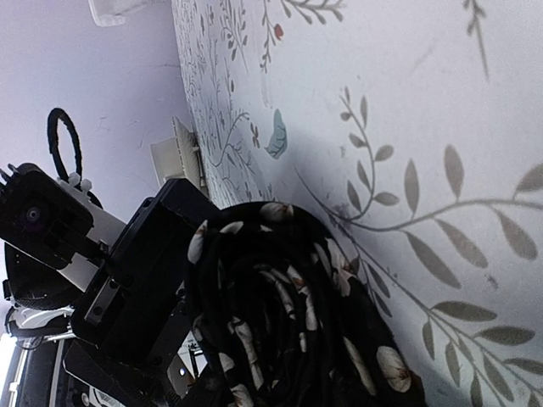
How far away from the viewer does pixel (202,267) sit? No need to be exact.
It's about 8cm away.
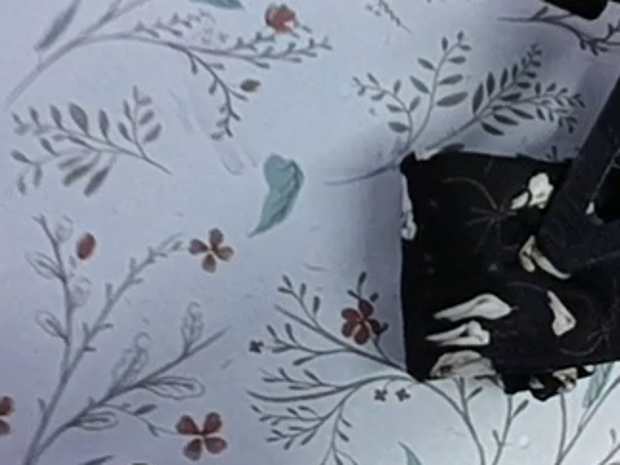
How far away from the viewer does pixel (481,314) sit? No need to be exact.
It's about 17cm away.
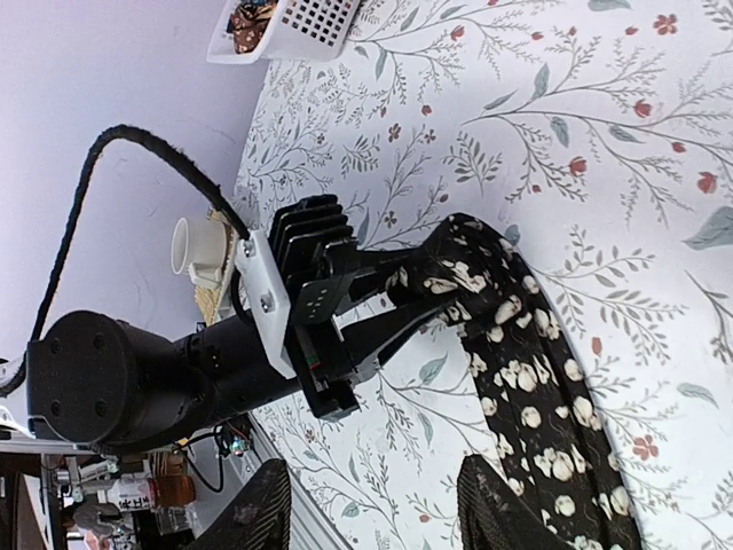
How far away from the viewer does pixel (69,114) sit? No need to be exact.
It's about 49cm away.
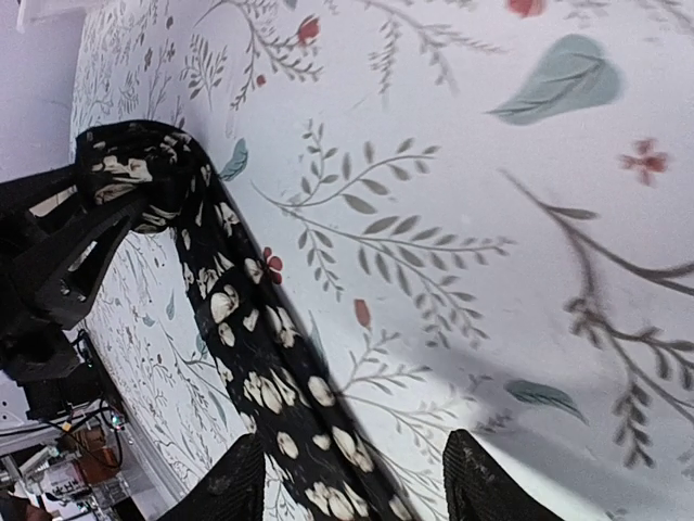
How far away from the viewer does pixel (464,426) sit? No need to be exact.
It's about 10cm away.
